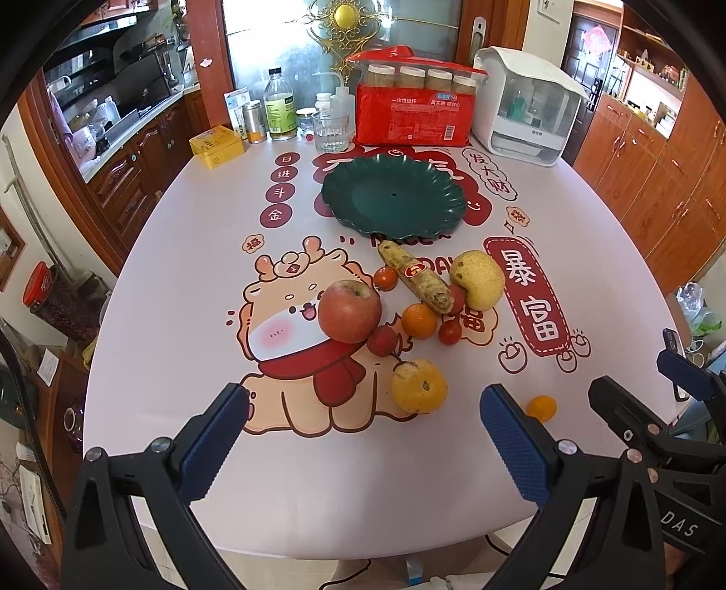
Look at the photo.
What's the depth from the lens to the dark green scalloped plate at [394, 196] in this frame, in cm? 44.3 centimetres
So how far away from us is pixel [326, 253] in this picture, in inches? 15.0 inches
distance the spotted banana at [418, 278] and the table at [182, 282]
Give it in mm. 336 millimetres
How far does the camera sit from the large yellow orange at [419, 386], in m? 0.238 metres
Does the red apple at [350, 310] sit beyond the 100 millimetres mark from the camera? yep
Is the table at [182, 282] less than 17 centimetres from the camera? nope
